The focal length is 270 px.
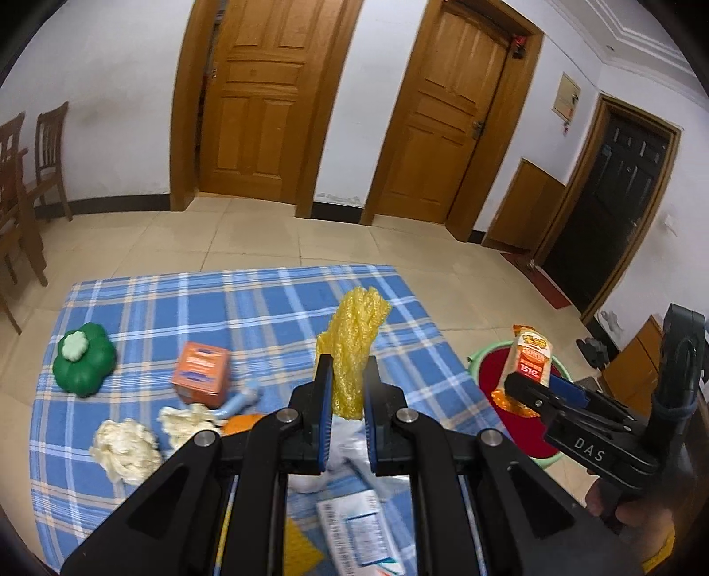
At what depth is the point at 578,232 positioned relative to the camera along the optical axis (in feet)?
6.270

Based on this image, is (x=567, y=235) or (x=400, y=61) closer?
(x=400, y=61)

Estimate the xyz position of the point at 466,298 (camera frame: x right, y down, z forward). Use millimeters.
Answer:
(683, 32, 1519)

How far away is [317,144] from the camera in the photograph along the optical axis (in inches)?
57.52

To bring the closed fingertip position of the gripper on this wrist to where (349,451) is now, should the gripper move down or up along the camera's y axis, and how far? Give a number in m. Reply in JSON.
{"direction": "down", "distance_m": 0.097}

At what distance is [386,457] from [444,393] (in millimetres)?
271

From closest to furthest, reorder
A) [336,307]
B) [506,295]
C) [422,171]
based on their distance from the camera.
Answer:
[336,307] → [506,295] → [422,171]

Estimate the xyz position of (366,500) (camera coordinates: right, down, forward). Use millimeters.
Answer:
(12, 168, 175)

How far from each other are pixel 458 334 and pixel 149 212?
81.95 inches

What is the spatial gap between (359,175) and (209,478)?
5.925ft

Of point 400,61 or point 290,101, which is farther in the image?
point 290,101

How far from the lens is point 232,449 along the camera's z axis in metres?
0.061

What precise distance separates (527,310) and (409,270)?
0.925m

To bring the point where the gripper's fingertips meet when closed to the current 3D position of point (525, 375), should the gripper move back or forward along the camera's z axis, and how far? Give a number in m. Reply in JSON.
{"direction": "forward", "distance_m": 0.037}

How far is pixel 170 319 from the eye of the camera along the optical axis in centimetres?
28.3

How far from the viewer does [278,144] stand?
5.269ft

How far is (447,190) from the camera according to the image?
2128 mm

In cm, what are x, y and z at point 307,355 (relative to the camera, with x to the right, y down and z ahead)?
(-5.0, 7.1, 30.2)

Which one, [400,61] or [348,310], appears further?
[400,61]

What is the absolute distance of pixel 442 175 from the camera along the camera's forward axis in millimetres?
2014

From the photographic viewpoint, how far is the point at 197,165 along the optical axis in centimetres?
164.1

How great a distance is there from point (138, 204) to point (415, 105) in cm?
206.5

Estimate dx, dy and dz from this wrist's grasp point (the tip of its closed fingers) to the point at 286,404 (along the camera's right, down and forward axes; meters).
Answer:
(-0.064, 0.075, 0.119)

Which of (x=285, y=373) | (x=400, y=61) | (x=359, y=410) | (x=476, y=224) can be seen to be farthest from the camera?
(x=476, y=224)

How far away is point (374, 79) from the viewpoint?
4.026 feet

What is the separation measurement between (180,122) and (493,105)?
2265mm

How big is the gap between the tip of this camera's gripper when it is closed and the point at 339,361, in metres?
0.017
